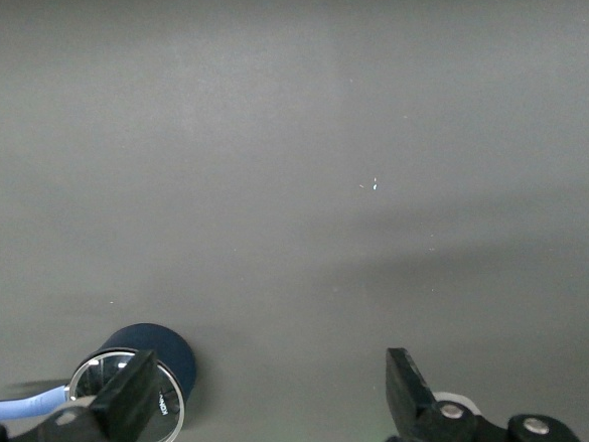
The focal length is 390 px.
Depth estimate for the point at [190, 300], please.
60.9 centimetres.
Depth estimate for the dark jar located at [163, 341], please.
59.4 centimetres.
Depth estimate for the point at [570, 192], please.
54.6 centimetres.
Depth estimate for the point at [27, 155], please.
56.7 centimetres.
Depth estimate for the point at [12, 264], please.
60.8 centimetres.
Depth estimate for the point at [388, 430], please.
64.9 centimetres.
